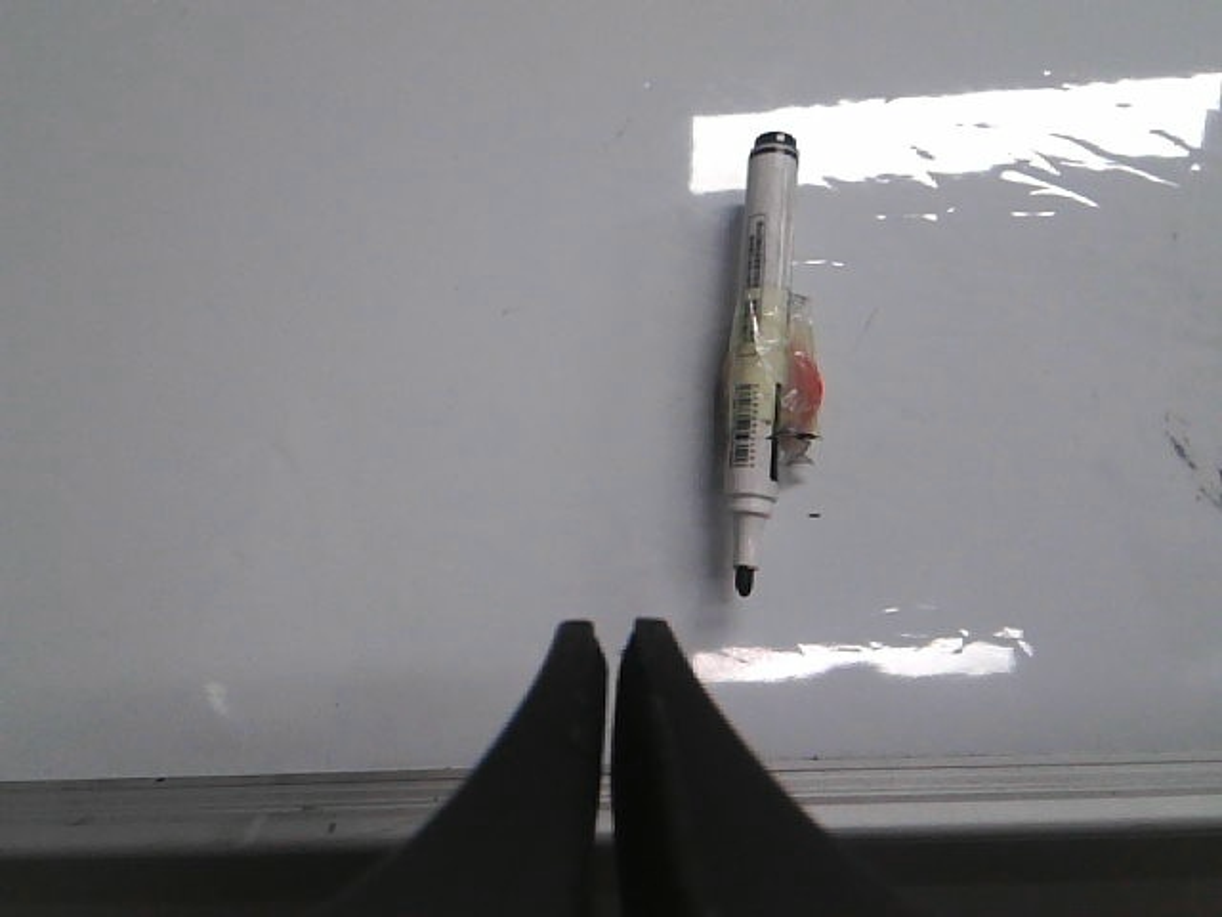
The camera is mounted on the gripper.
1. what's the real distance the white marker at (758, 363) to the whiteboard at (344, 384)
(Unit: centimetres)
~12.3 centimetres
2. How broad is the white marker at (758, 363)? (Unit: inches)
About 0.6 inches, judging by the image.
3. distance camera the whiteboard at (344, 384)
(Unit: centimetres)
The whiteboard at (344, 384) sits about 28.2 centimetres away.
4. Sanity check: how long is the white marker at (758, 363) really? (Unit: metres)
close to 0.135 metres
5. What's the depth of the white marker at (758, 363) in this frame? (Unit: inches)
10.3 inches, roughly.
